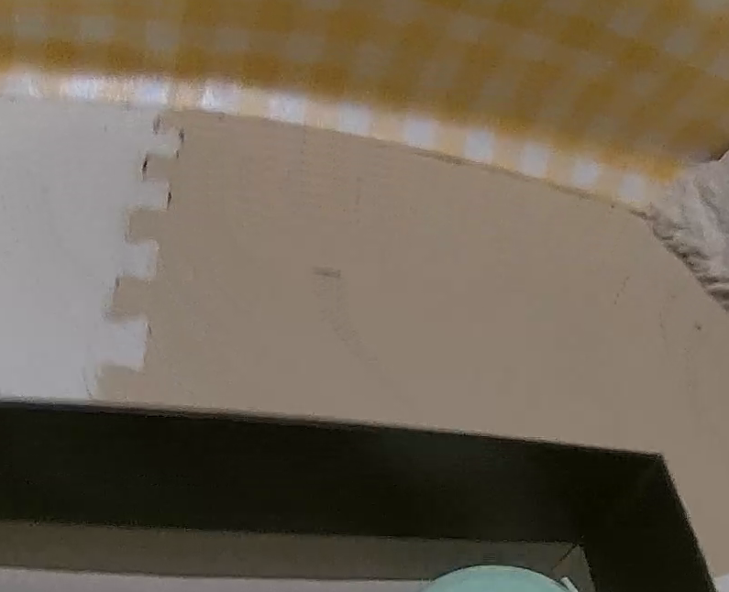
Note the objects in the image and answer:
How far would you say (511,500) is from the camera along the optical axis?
167 millimetres

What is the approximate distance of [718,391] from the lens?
31.9 centimetres

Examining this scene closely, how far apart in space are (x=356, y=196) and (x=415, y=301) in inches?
3.10

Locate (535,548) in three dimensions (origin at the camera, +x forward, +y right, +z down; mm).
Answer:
(182, 48, 72)

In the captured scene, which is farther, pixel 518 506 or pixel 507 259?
pixel 507 259

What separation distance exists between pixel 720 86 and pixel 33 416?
16.20 inches

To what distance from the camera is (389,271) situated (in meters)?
0.307

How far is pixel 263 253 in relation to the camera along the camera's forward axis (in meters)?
0.293

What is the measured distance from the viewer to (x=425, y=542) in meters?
0.176

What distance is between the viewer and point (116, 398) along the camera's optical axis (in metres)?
0.216

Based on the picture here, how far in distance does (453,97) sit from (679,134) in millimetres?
154

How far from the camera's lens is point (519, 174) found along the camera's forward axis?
1.395ft

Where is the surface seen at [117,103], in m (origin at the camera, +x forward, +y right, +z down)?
(0.361, -0.140, -0.115)

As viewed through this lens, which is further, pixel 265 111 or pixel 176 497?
pixel 265 111

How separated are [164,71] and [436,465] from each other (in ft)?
0.981

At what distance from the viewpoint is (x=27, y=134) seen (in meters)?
0.322

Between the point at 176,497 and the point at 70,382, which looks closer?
the point at 176,497
